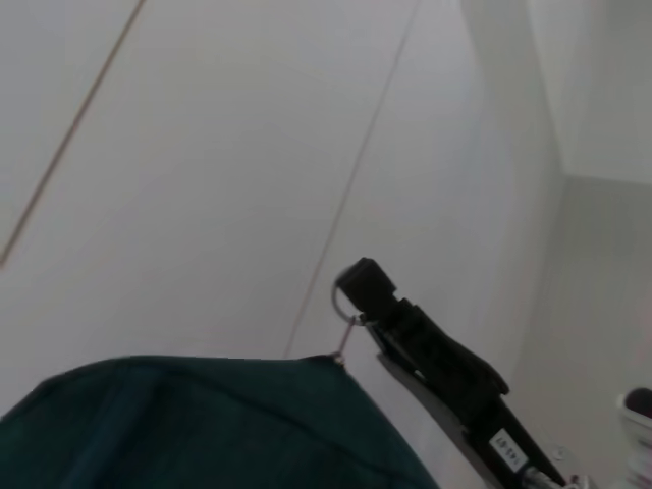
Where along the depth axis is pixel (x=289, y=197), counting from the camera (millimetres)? 699
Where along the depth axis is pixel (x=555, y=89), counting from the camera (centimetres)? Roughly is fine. 163
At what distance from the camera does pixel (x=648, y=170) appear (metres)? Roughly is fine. 1.85
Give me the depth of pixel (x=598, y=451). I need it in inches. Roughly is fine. 61
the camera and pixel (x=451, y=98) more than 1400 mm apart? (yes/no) No
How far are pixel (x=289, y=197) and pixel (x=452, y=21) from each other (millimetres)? 506
